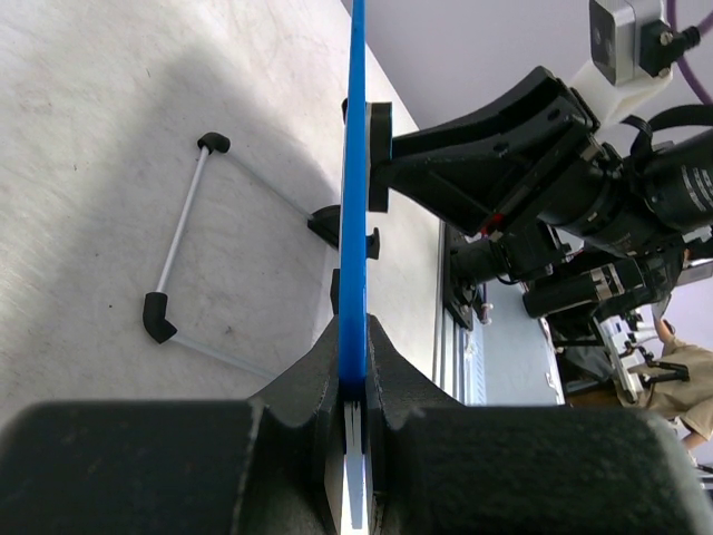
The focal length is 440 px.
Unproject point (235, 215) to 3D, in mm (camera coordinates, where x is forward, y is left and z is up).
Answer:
(297, 84, 40)

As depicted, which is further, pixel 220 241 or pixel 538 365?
pixel 538 365

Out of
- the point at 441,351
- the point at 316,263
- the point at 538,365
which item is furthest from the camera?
the point at 538,365

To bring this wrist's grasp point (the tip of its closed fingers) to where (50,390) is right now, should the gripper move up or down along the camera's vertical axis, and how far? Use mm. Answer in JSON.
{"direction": "down", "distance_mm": 29}

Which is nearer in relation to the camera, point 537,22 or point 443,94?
point 537,22

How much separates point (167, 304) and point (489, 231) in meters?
0.209

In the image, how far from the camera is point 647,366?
256.4cm

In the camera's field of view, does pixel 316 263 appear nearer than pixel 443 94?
Yes

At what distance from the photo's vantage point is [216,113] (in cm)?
31.3

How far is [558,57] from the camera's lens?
71.9 cm

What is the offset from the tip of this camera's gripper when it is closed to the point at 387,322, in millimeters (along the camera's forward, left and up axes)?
(275, -29, -29)

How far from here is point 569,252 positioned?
1.799 feet

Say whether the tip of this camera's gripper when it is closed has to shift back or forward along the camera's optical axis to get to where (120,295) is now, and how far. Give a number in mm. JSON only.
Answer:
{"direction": "forward", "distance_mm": 60}

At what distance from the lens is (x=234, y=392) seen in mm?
245

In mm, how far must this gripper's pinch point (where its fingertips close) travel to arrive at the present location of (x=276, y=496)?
104

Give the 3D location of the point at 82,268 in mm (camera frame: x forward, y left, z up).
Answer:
(199, 127, 3)

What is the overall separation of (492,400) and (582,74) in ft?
1.419

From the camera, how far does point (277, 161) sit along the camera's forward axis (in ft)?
1.175

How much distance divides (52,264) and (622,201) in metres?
0.329

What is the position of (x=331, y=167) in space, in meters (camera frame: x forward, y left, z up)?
(0.434, 0.027, 0.106)

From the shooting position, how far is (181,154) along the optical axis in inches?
10.79

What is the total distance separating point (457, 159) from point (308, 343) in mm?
162

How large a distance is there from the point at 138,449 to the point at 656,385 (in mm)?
3140

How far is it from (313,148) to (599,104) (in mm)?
244

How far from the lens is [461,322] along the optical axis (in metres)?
0.575

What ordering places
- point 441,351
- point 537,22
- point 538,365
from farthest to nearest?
point 538,365 → point 537,22 → point 441,351

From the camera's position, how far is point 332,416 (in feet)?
0.246
